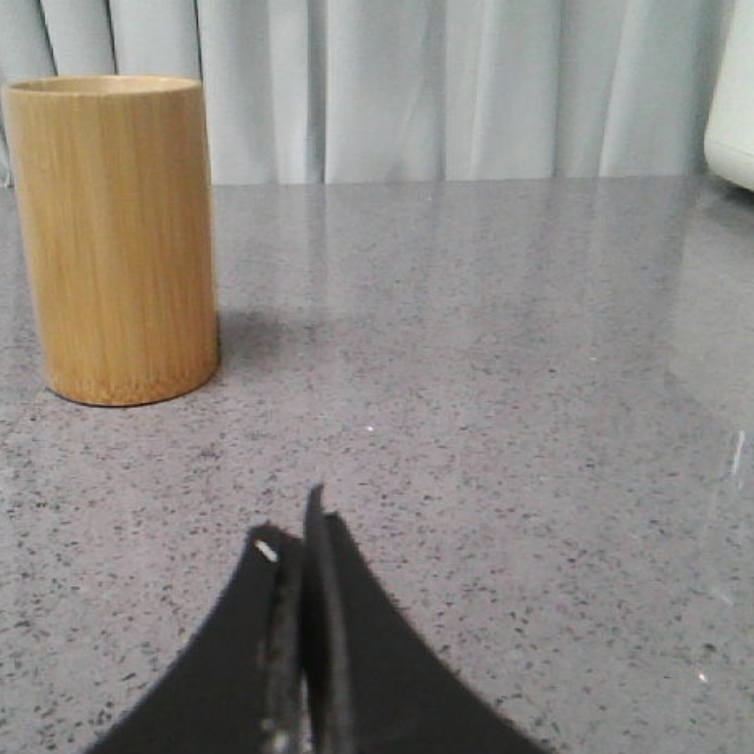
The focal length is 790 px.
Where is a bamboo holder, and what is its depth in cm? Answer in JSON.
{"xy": [108, 149], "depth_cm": 30.0}
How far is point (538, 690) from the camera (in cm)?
20.2
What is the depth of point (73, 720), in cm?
19.8
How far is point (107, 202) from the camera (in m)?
0.307
